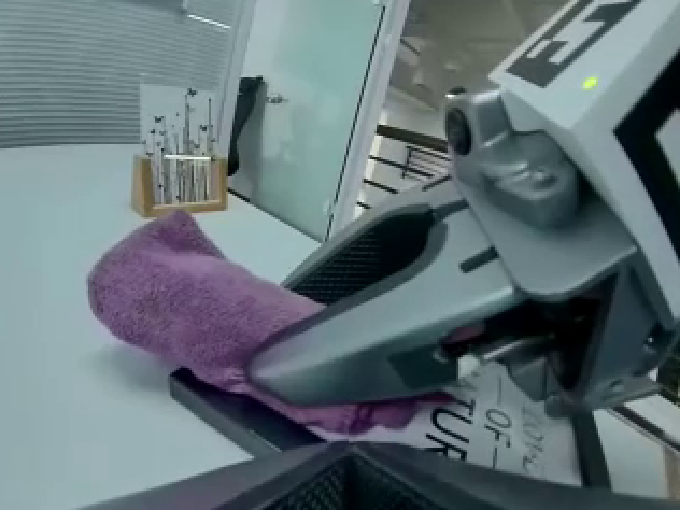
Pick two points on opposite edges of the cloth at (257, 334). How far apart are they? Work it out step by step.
Physical size ≈ 5.0 cm
Edge pixels: (220, 388), (288, 291)
Size in pixels = sqrt((288 - 220)^2 + (388 - 291)^2) = 118 px
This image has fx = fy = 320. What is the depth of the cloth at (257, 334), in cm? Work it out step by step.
Depth = focal length * physical size / size in pixels = 320 * 5.0 / 118 = 13.6 cm
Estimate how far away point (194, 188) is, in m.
0.345
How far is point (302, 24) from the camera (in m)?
2.055
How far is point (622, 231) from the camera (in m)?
0.075
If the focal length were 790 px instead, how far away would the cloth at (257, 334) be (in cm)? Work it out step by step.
Depth = focal length * physical size / size in pixels = 790 * 5.0 / 118 = 33.5 cm
